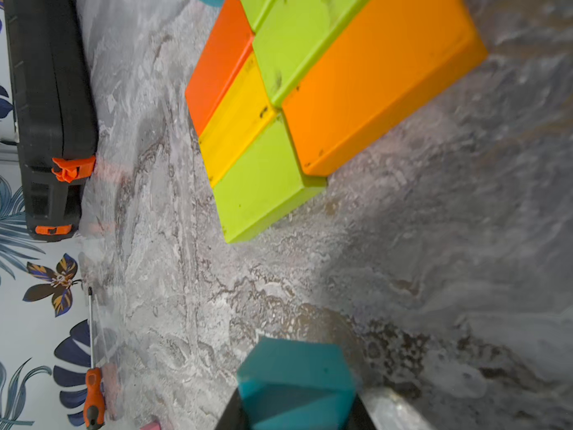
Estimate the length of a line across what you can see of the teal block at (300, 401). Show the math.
Physical size ~ 3.2 cm
Edge pixels: (240, 395), (350, 406)
Apparent size = sqrt((350 - 240)**2 + (406 - 395)**2) = 111 px
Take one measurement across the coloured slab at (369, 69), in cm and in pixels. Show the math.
Physical size ~ 3.2 cm
Edge pixels: (342, 32), (405, 117)
Apparent size = sqrt((405 - 342)**2 + (117 - 32)**2) = 106 px
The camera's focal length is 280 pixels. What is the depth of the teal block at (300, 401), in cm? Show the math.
Distance from the camera = focal length * physical size / apparent size = 280 * 3.2 / 111 = 8.1 cm
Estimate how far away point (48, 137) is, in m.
0.354
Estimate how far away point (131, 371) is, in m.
0.362
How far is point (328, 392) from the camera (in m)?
0.077
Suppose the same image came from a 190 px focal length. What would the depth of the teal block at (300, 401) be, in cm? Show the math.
Distance from the camera = focal length * physical size / apparent size = 190 * 3.2 / 111 = 5.5 cm
